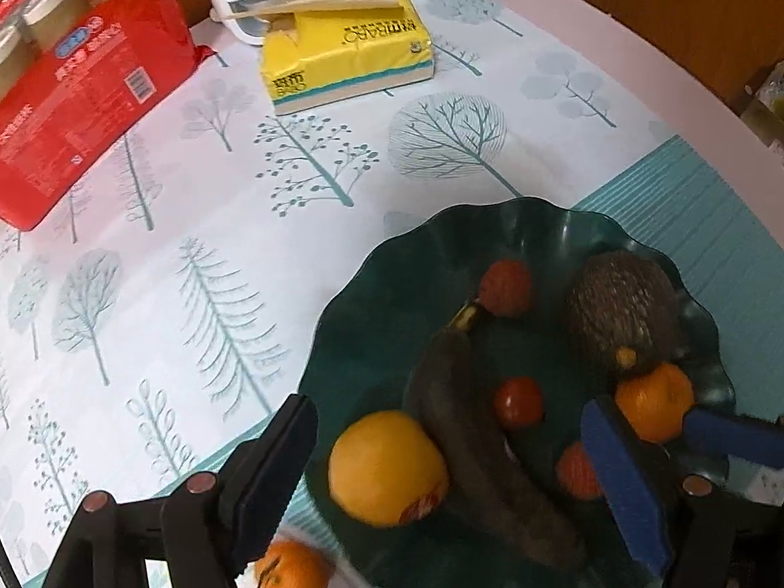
<question>If the gripper is at the image centre, which way, right or left, must it move in the image to reach the small red tomato at pixel column 519, row 400? Return JSON.</question>
<answer>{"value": "right"}</answer>
<question>Counting pixel columns from the left edge, does the small red tomato at pixel column 519, row 400 come before the middle column? Return JSON.</question>
<answer>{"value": "no"}</answer>
